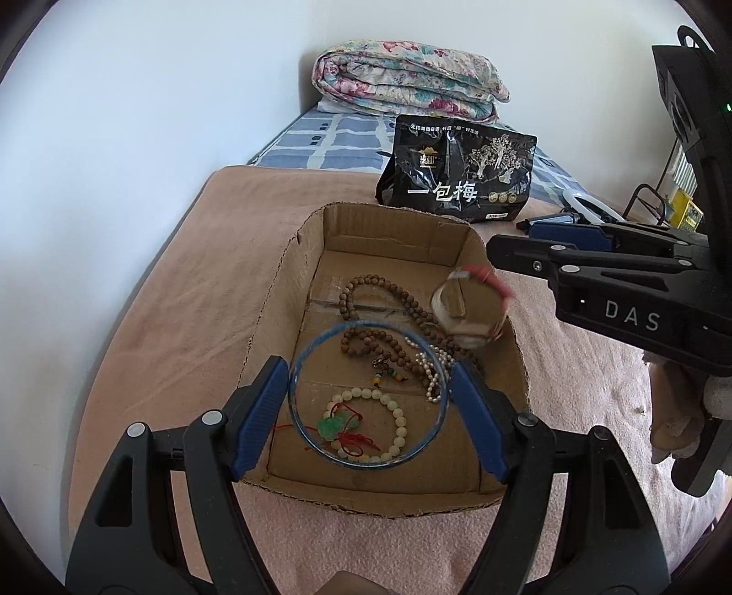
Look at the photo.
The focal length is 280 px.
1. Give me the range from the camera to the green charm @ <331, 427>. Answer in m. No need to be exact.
0.18m.
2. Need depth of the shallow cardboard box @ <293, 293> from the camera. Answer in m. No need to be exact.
0.23m.
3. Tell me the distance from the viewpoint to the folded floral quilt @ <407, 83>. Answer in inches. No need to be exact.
32in.
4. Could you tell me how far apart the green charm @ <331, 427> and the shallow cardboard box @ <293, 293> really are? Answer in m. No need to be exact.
0.11m.
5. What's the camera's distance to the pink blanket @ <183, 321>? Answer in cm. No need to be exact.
24cm.
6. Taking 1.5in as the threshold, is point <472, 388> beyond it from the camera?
Yes.
